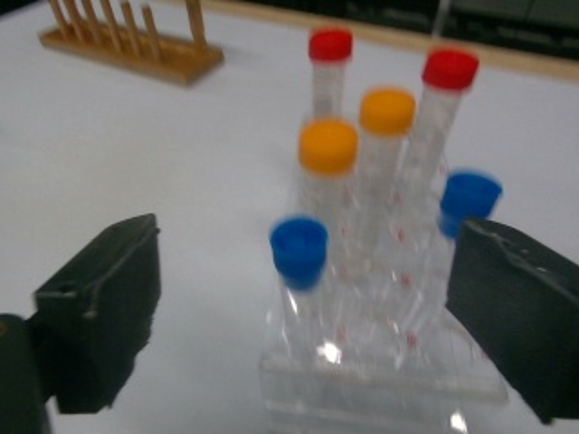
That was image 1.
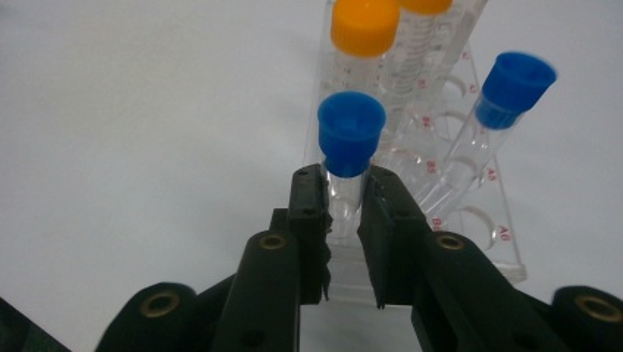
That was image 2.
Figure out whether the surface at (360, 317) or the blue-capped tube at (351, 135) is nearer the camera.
blue-capped tube at (351, 135)
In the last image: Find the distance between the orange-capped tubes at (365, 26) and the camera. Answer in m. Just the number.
0.094
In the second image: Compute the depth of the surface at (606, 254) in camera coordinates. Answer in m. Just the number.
0.183
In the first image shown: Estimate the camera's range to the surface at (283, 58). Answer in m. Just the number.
0.449
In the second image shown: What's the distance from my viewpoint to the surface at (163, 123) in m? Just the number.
0.225
